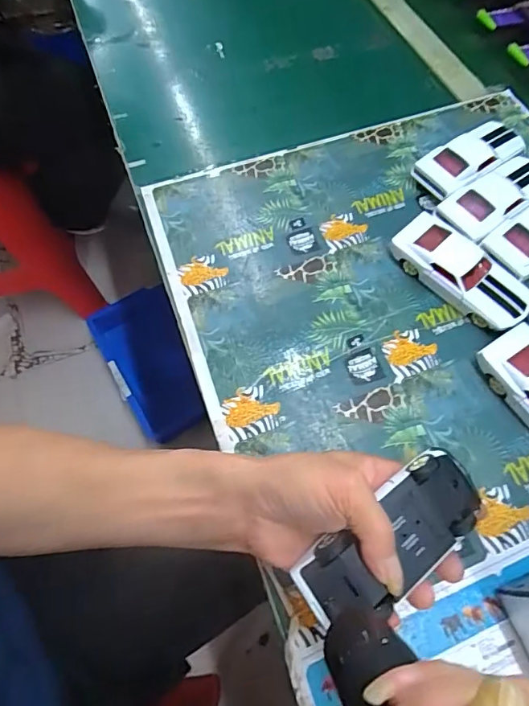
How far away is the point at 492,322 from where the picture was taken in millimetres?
383

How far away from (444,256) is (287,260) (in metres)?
0.14

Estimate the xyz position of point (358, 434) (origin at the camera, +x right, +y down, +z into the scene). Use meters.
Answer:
(0.076, 0.064, 0.370)

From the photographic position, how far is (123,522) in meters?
0.32

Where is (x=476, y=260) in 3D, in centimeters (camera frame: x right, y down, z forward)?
(18.6, -8.2, 38.8)

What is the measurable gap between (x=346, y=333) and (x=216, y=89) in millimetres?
390

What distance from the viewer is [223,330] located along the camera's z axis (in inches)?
16.40

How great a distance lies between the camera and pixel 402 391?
0.38 m

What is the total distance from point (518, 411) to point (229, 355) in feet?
0.79

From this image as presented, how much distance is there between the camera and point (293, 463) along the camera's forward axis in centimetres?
29.0

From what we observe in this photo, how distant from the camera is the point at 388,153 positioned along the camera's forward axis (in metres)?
0.49

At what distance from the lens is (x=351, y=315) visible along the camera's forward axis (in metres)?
0.41

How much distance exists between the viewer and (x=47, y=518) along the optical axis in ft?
1.07

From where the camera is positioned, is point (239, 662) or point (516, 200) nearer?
point (516, 200)

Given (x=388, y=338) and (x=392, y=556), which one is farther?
(x=388, y=338)

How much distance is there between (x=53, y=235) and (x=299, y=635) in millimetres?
1065

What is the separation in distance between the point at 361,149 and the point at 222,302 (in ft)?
0.79

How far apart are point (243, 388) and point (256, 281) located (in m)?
0.10

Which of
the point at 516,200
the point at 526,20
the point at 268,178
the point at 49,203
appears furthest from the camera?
the point at 49,203

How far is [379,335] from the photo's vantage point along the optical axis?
0.40 metres

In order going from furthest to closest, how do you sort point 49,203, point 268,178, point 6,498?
point 49,203 → point 268,178 → point 6,498

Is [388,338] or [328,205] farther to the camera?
[328,205]

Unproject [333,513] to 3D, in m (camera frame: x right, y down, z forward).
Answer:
(0.040, 0.090, 0.271)
